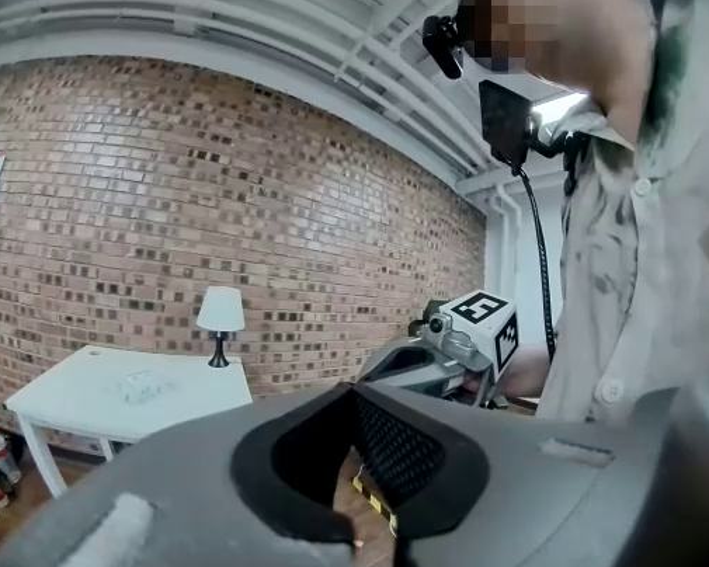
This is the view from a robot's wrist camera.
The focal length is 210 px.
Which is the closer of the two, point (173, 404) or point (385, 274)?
point (173, 404)

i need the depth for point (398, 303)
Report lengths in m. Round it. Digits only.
1.6

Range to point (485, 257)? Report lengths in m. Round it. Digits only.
2.6

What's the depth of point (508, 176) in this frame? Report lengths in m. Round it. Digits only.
1.7

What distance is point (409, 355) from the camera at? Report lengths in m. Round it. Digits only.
0.2

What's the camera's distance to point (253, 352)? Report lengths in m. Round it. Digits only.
1.0

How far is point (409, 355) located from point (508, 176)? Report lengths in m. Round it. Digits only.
2.3

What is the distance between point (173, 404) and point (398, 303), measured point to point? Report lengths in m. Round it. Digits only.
1.5

